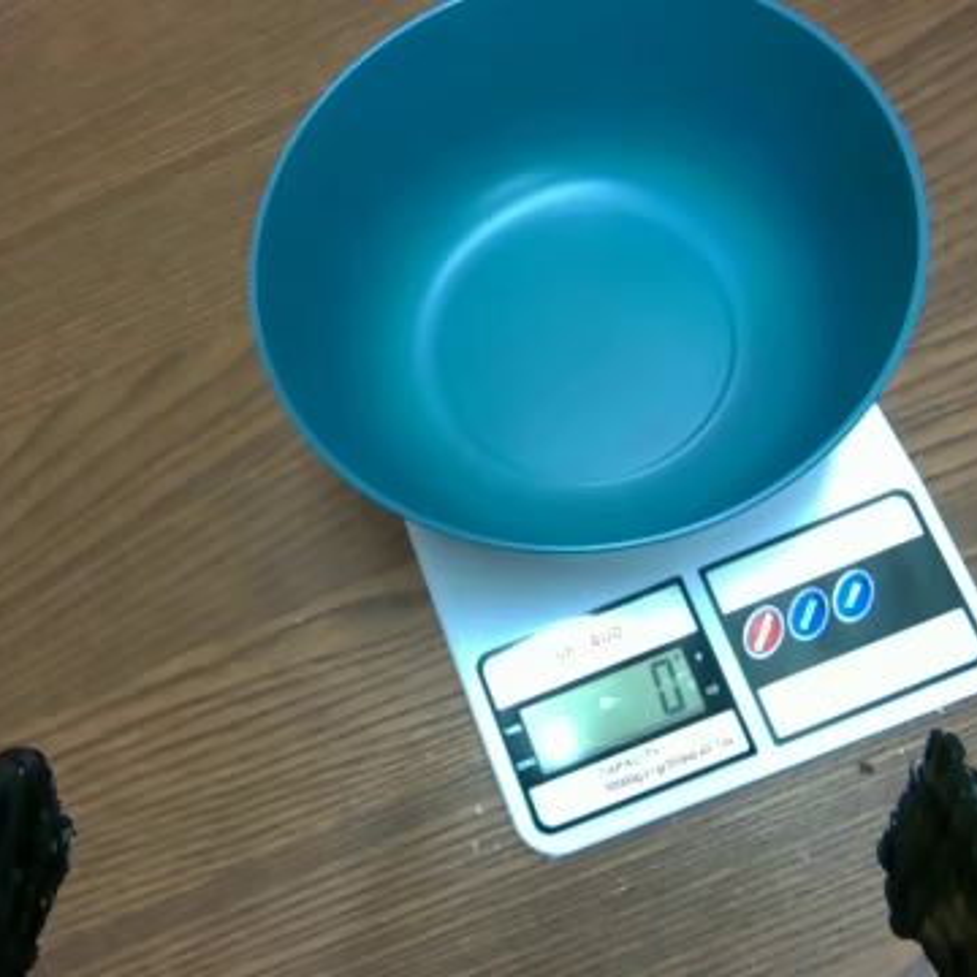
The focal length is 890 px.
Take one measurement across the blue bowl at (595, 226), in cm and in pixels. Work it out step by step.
Real size ≈ 16.6 cm
Opposite edges: (253, 275), (924, 275)
Apparent size = 924 − 253 = 671 px
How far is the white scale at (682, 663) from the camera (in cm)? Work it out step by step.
Real size ≈ 15.3 cm
Opposite edges: (467, 699), (943, 523)
Apparent size = √((943 − 467)² + (699 − 523)²) = 507 px
Distance from the camera = focal length × real size / apparent size = 890 × 15.3 / 507 = 26.9 cm
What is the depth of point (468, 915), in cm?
26.7
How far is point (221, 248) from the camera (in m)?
0.362
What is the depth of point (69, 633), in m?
0.317
